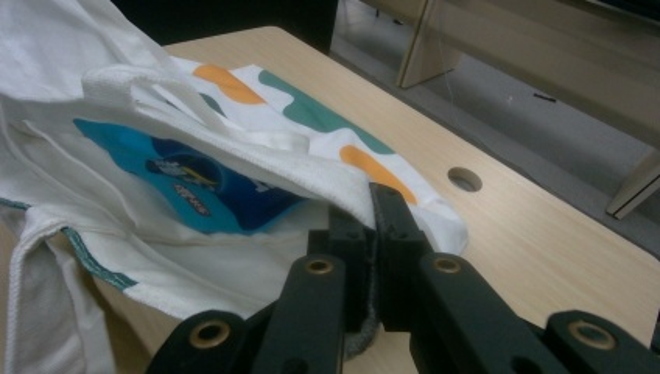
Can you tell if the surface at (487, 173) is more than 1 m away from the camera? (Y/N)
N
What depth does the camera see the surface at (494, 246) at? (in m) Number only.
0.401
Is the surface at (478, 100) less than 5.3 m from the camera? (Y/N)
Y
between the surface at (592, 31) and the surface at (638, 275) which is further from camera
surface at (592, 31)
